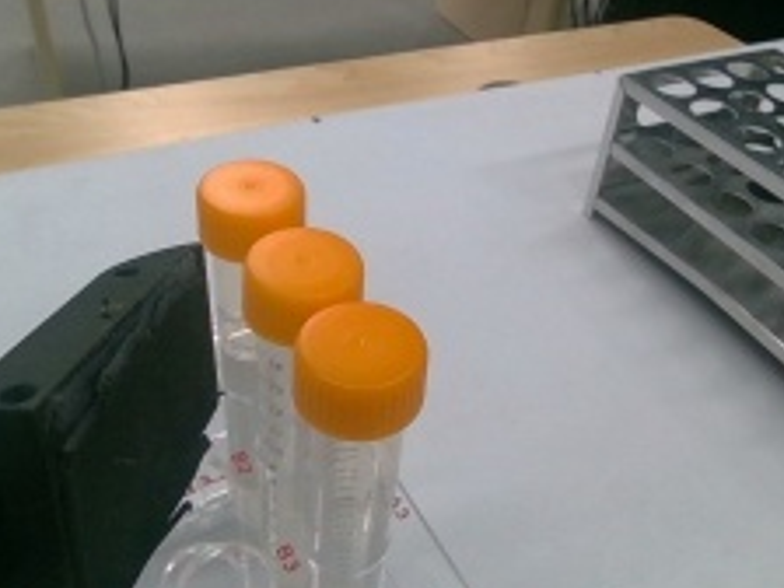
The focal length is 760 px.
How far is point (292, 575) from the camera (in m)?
0.142
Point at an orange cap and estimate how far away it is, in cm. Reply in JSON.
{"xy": [362, 344], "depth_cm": 11.6}
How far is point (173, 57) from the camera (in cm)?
188.1
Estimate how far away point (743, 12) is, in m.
1.299
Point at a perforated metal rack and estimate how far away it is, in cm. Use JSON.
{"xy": [764, 166], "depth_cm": 27.6}
